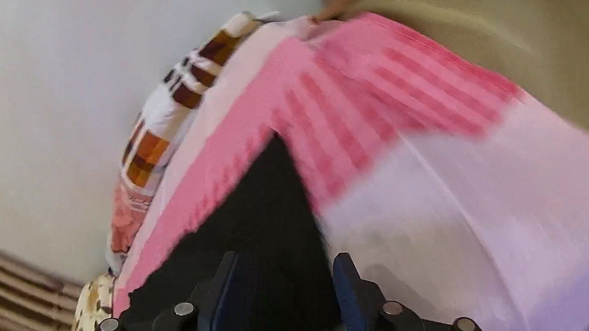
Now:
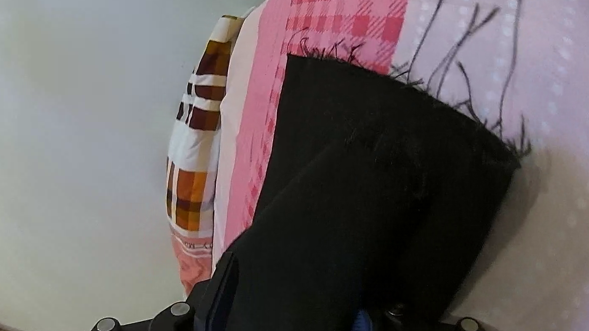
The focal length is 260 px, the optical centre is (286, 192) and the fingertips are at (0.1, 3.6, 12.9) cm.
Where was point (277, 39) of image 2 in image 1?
[273, 95]
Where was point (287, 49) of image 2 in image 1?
[275, 116]
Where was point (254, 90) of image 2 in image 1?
[236, 116]
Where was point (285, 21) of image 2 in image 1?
[286, 86]
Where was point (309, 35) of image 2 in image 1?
[295, 126]
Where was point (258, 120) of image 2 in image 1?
[229, 145]
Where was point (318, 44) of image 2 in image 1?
[297, 144]
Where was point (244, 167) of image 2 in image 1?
[202, 174]
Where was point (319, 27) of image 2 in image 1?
[304, 127]
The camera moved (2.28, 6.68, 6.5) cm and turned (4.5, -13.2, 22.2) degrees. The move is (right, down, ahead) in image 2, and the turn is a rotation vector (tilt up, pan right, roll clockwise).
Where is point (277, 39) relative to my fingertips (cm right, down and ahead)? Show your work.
Same point in image 1: (273, 95)
Lens distortion: too large to triangulate
Depth ≈ 24.1 cm
Right of the camera ≈ -0.9 cm
Down from the camera ≈ -16.2 cm
From the fingertips = (right, down, depth) − fingertips = (-0.9, -16.2, 24.1) − (0.1, 3.6, 12.9) = (-1.0, -19.8, 11.2) cm
Between the fingers? no
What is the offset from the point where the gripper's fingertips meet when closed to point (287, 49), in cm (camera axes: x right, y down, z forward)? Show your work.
Same point in image 1: (275, 116)
Lens distortion: too large to triangulate
Depth ≈ 21.5 cm
Right of the camera ≈ 0.1 cm
Down from the camera ≈ -13.3 cm
From the fingertips = (right, down, depth) − fingertips = (0.1, -13.3, 21.5) − (0.1, 3.6, 12.9) = (0.0, -16.9, 8.6) cm
Between the fingers? no
